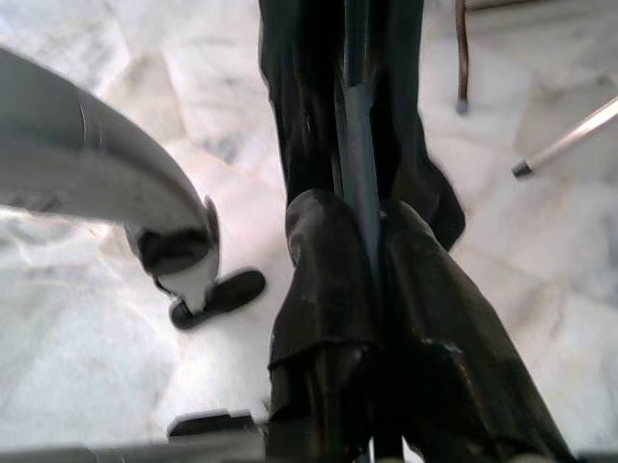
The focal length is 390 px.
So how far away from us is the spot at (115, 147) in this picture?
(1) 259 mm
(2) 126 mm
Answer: (1)
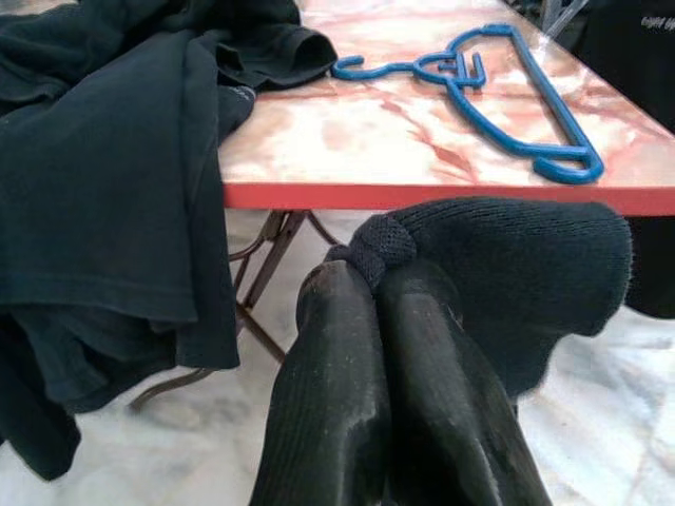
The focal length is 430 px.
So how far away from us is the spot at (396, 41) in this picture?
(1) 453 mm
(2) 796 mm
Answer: (1)
